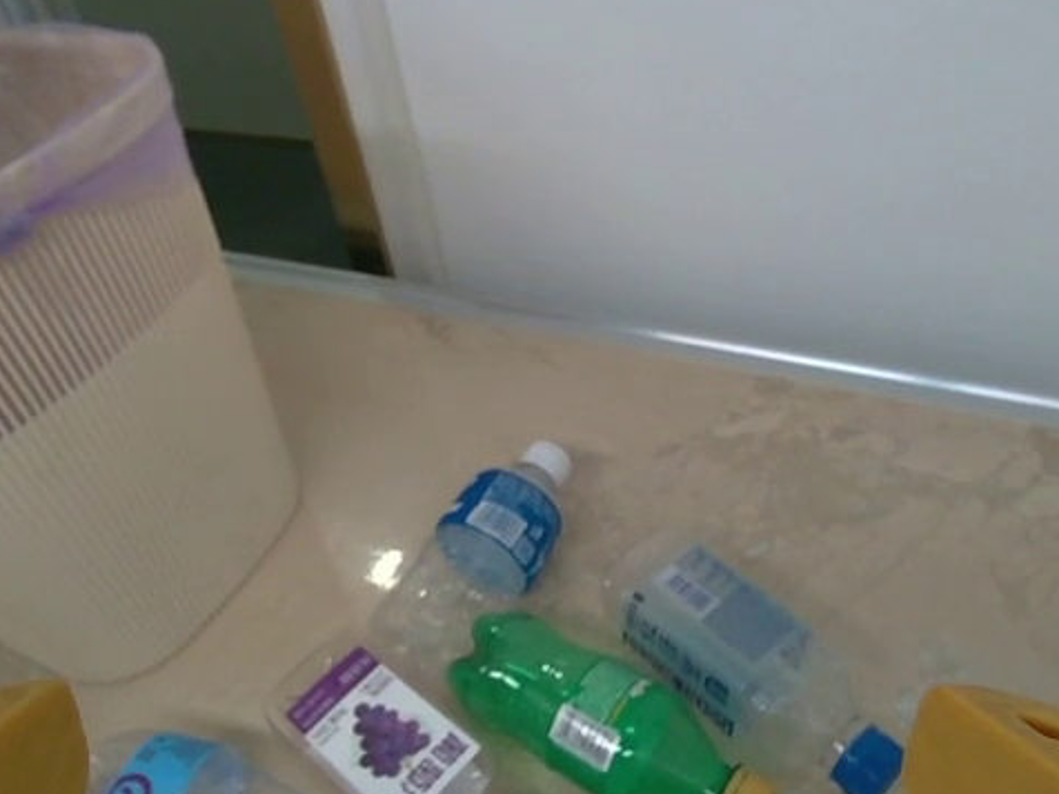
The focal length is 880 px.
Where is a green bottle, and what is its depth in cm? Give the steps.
Position in the image: (604, 717)
Edge pixels: (580, 784), (647, 679)
Size in pixels = √((647 - 580)² + (784 - 679)²) = 125 px
True size ≈ 5.6 cm
Depth = focal length × true size / size in pixels = 880 × 5.6 / 125 = 39.4 cm
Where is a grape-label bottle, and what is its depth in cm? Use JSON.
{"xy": [392, 750], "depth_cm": 41.9}
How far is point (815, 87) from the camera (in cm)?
57.9
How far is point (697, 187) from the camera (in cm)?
67.0
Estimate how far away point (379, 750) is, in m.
0.420
